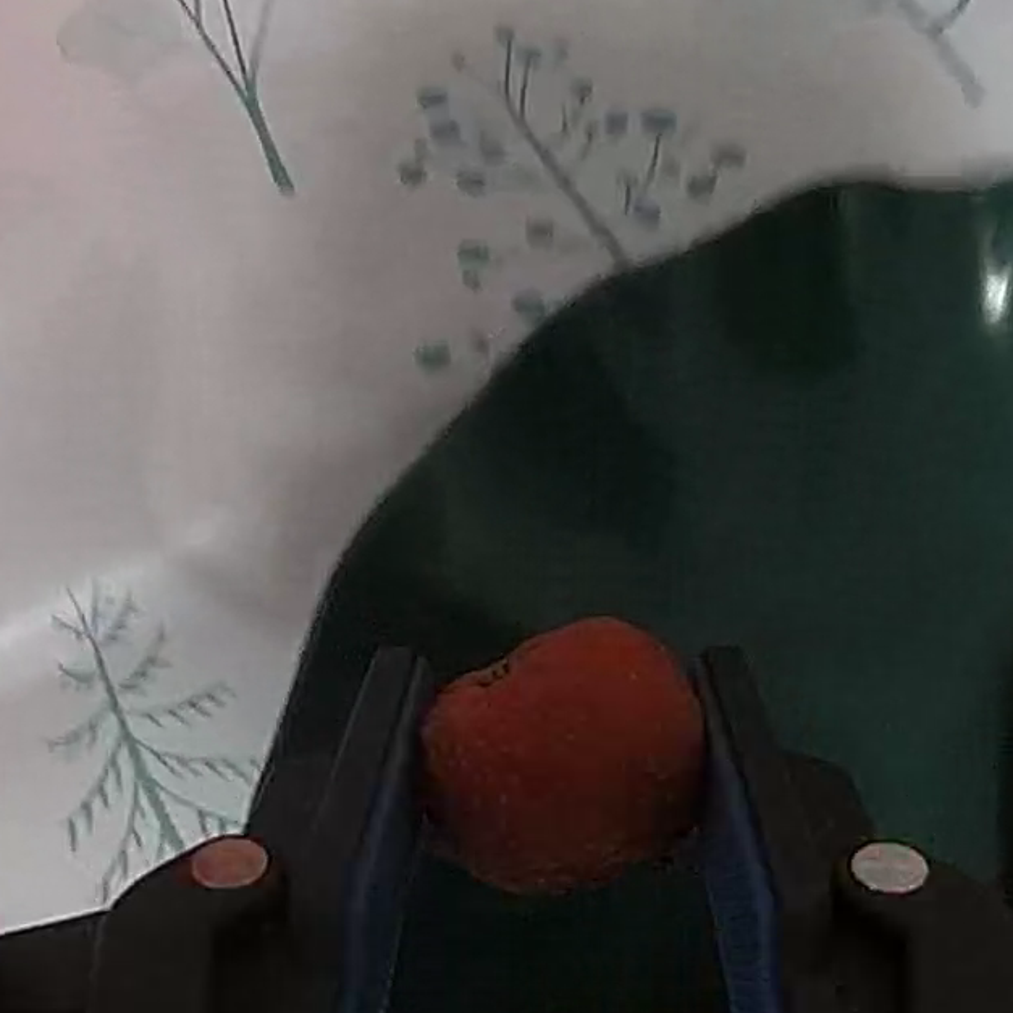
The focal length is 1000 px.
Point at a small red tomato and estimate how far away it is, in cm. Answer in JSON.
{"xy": [561, 760], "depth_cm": 9.6}
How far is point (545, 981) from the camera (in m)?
0.125
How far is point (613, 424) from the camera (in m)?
0.145
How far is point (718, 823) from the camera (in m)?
0.095
